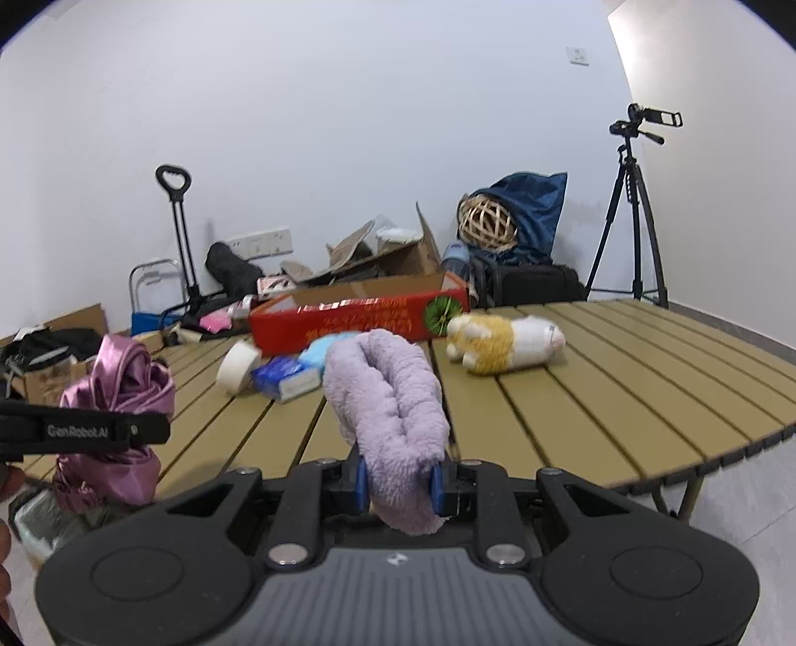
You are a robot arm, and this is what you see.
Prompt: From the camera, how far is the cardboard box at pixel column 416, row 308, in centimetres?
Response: 52.2 cm.

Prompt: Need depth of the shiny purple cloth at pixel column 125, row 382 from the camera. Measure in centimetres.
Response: 18.0 cm.

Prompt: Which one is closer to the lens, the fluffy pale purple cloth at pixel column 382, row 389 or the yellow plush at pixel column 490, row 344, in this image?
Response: The fluffy pale purple cloth.

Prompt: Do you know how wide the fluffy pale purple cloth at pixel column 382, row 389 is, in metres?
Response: 0.031 m.

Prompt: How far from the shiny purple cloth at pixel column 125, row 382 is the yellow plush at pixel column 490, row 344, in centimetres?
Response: 32.0 cm.

